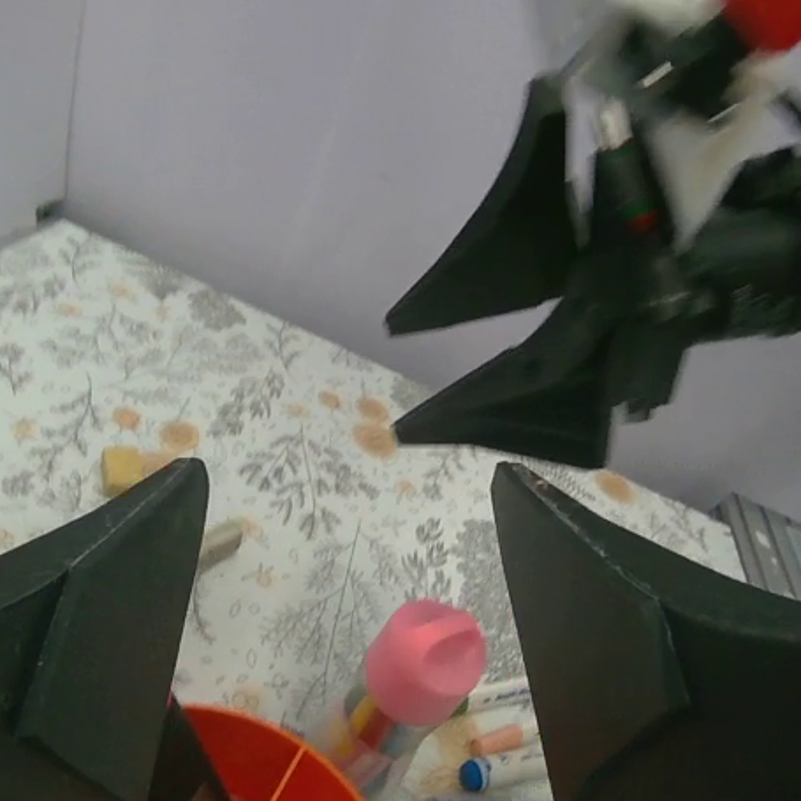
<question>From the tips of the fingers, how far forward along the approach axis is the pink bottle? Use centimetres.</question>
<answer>0.6 cm</answer>
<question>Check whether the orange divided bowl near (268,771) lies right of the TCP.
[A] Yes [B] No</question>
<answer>B</answer>
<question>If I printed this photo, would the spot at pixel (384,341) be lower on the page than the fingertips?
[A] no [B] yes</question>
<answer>A</answer>
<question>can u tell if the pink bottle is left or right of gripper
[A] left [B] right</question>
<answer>B</answer>
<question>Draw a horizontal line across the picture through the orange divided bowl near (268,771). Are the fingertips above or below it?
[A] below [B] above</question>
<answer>B</answer>
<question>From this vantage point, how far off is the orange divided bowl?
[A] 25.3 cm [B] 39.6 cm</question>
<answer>A</answer>
